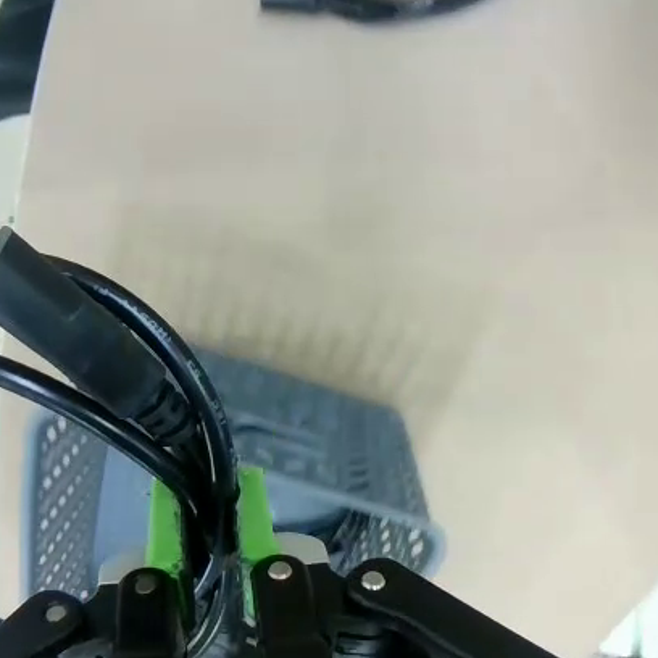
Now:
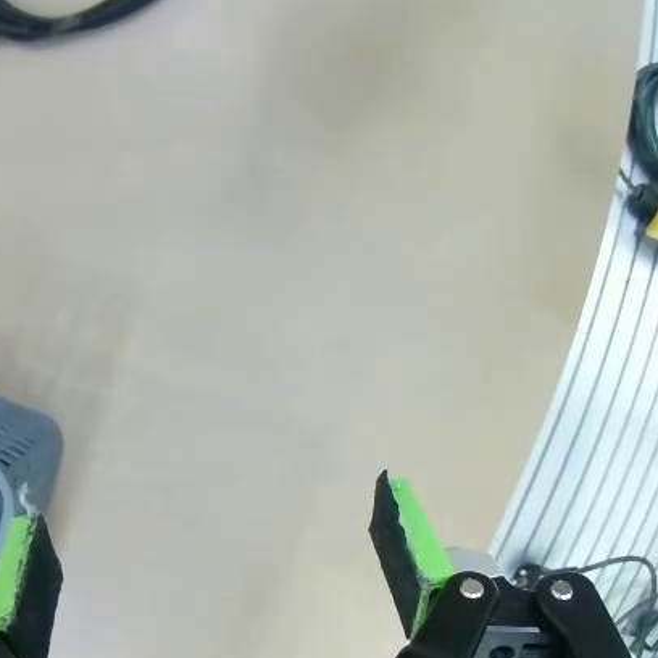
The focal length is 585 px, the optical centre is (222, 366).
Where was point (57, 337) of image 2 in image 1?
[408, 342]
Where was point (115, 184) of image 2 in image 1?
[472, 194]
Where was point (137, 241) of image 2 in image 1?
[493, 253]
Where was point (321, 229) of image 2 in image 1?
[652, 249]
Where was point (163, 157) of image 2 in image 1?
[520, 168]
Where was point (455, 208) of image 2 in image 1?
out of view
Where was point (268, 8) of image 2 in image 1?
[614, 7]
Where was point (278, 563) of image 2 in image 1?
[566, 521]
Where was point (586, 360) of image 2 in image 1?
out of view
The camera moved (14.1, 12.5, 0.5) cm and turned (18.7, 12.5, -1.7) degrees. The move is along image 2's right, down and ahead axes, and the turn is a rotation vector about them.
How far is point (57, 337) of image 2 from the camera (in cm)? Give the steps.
In image 1: (408, 342)
Lens distortion: too large to triangulate
Depth by eye ≈ 35.8 cm
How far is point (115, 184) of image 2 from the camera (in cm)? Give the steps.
In image 1: (472, 194)
Lens distortion: too large to triangulate
Depth by eye ≈ 34.7 cm
